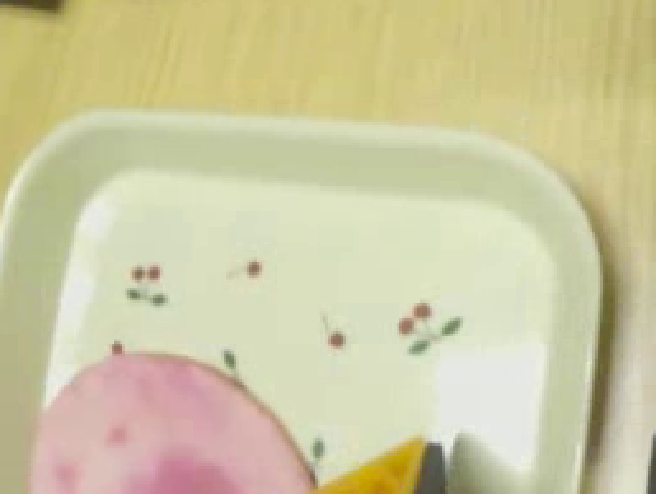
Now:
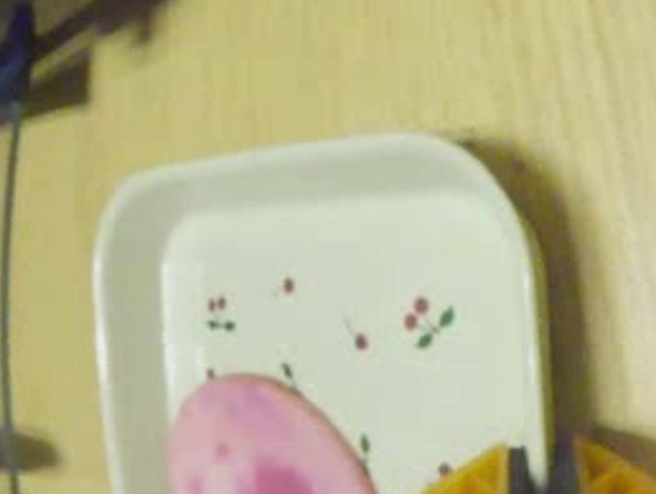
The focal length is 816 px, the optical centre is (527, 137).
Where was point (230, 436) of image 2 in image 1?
[133, 420]
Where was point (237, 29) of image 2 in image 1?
out of view
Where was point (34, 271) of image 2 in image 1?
out of view
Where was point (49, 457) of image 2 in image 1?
out of view
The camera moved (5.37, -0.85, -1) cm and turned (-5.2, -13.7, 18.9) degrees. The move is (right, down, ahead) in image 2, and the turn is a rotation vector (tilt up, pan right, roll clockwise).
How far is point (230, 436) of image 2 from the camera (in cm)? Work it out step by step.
Match in image 1: (133, 420)
Lens distortion: too large to triangulate
Depth by eye ≈ 17.9 cm
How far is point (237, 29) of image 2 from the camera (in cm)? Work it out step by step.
Match in image 1: out of view, so can't triangulate
Depth by eye ≈ 21.3 cm
